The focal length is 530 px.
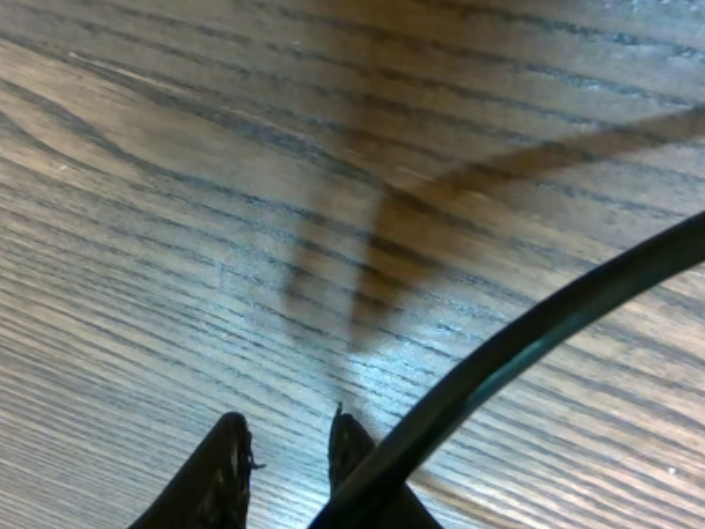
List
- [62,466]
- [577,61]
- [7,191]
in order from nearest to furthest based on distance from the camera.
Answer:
[577,61] < [7,191] < [62,466]

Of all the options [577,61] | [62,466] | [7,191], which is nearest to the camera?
[577,61]

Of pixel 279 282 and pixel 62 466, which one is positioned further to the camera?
pixel 62 466

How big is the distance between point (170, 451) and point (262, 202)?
7.6 cm

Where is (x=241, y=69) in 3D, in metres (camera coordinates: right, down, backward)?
(-0.018, -0.031, -0.082)

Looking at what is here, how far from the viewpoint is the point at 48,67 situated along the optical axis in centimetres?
8.4

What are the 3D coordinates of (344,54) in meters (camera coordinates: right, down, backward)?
(-0.001, -0.032, -0.079)

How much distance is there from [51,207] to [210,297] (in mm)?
36

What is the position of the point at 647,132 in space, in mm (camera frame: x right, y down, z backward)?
(42, -19, -81)

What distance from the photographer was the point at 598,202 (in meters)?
0.087

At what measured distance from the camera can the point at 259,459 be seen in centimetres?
12.8

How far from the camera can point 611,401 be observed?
106mm

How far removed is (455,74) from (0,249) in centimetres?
9.7

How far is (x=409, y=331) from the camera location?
0.339 feet

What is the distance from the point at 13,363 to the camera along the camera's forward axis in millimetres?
122

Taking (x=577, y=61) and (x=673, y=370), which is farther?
(x=673, y=370)

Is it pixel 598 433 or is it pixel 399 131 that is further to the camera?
pixel 598 433

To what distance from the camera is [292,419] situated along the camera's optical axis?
4.70 inches

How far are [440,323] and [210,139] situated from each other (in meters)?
0.054

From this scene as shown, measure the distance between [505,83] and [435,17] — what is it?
0.014 m

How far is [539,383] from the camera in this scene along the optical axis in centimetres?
10.6

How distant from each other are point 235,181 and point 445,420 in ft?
0.170

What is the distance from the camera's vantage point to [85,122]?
8.9 cm
